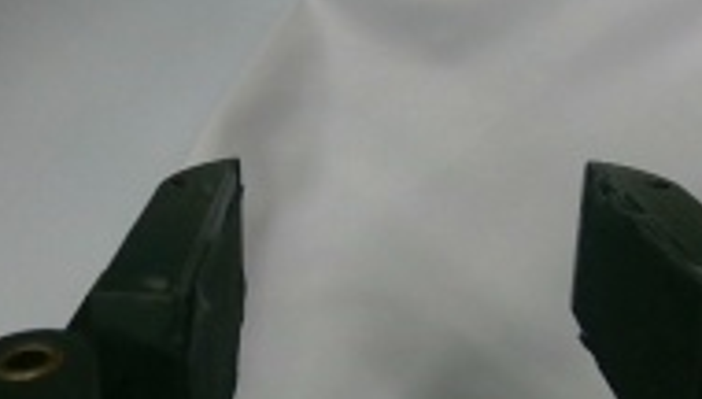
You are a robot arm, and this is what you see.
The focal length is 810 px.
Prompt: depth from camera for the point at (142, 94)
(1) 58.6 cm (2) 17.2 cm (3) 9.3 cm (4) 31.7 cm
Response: (2)

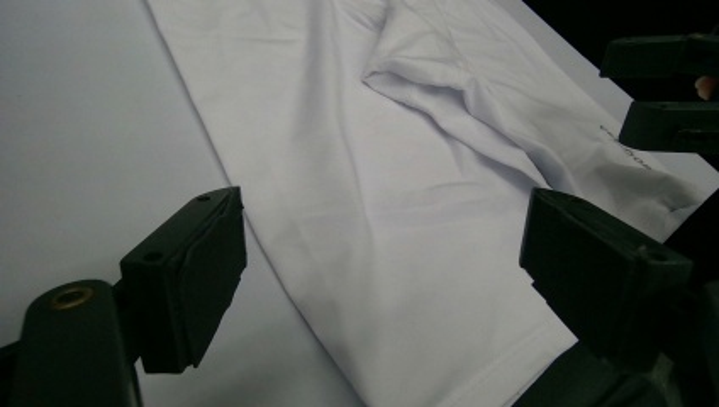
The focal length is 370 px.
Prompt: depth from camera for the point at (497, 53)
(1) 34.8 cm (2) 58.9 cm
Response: (1)

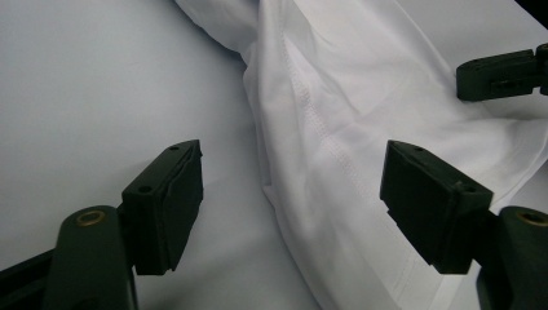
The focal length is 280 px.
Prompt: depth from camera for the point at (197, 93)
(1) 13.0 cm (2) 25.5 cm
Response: (1)

